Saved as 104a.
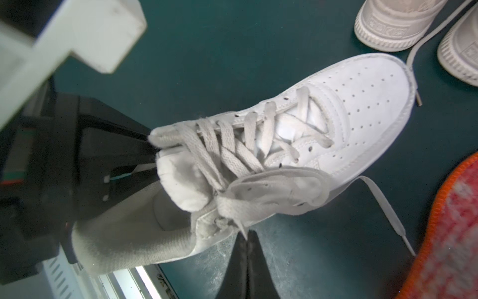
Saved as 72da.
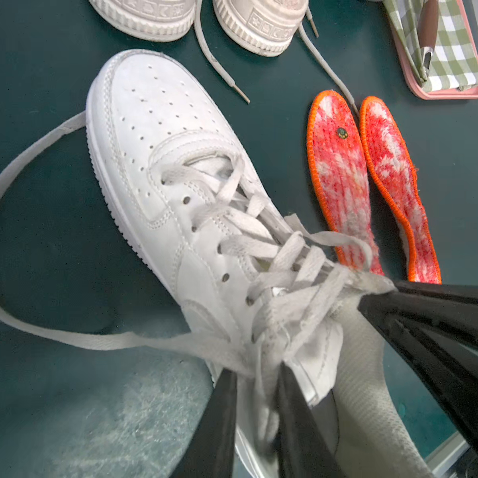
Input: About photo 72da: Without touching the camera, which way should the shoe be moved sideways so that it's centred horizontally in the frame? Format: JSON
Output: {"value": "right"}
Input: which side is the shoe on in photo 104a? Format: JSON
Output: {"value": "right"}
